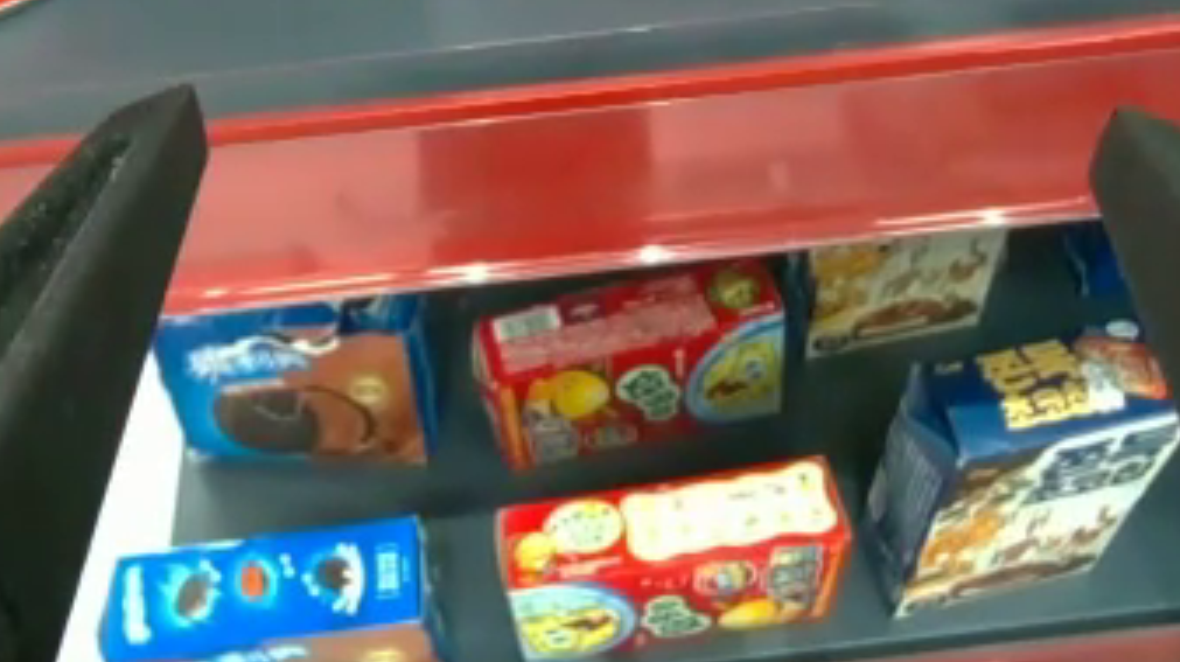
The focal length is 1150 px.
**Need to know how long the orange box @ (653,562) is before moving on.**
At full length, the orange box @ (653,562) measures close to 0.139 meters.

